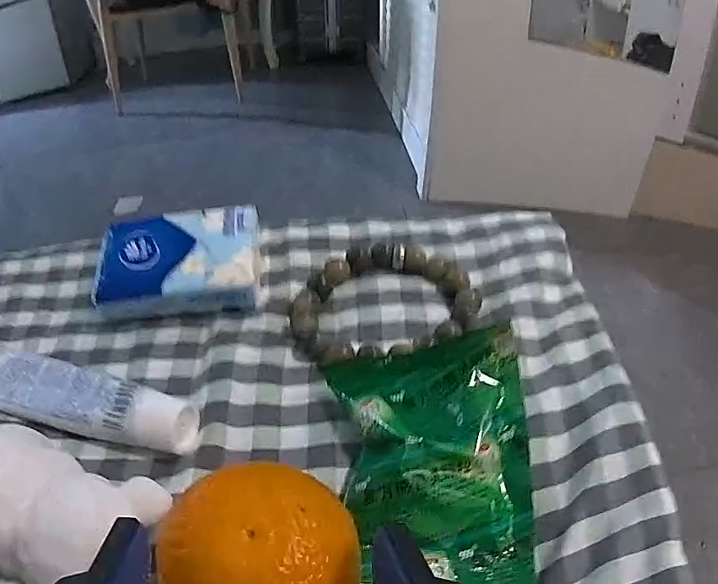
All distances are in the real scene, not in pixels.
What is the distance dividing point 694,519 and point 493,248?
2.535 ft

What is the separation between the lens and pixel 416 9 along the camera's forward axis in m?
1.239

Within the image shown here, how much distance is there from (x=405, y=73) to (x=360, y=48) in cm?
76.4

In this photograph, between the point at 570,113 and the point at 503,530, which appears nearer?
the point at 503,530

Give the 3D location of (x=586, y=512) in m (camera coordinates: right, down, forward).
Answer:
(0.079, 0.068, 0.151)

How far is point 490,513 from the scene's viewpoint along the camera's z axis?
0.153 meters

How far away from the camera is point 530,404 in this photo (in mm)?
189

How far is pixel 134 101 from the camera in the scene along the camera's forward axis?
5.960 ft

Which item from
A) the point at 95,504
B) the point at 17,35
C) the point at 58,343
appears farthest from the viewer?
the point at 17,35

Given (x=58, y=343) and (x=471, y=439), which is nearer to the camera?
(x=471, y=439)

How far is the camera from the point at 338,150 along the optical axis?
1.468 meters

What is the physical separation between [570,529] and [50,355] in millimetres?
224

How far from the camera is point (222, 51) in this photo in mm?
2274

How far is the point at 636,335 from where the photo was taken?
991mm

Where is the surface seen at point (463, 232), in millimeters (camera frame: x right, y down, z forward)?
(53, -31, 262)

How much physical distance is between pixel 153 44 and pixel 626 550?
2.744m

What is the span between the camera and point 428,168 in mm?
1220

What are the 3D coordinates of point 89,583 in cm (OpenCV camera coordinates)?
(-4.8, 5.2, 7.4)

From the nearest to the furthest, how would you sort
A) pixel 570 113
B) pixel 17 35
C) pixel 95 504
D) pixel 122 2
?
pixel 95 504
pixel 570 113
pixel 122 2
pixel 17 35

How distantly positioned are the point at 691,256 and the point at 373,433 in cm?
144.3

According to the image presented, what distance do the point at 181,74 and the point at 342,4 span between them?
0.741 metres

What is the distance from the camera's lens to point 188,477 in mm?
162

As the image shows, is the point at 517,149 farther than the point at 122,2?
No
